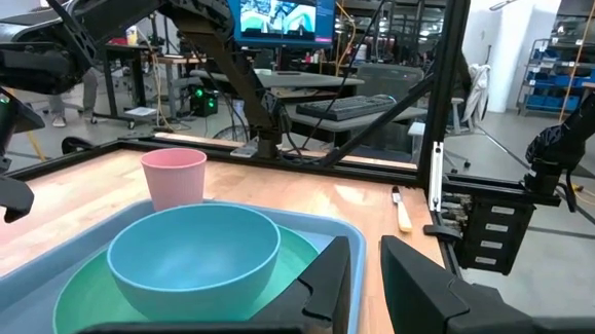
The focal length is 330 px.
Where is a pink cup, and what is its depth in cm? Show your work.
Pixel: (170, 176)
Edges: (147, 182), (203, 172)
Apparent span = √((203 − 147)² + (182 − 172)²) = 57 px
Physical span ≈ 7.1 cm
Depth = focal length × physical span / apparent span = 330 × 7.1 / 57 = 41.1 cm
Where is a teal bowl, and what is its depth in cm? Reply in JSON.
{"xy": [192, 256], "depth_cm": 36.2}
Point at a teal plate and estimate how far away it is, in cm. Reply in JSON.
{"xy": [93, 303], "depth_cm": 31.4}
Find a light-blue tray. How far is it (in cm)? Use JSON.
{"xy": [31, 287], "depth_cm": 34.8}
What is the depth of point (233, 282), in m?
0.259
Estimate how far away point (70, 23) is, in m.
0.322
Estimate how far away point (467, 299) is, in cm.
6.4
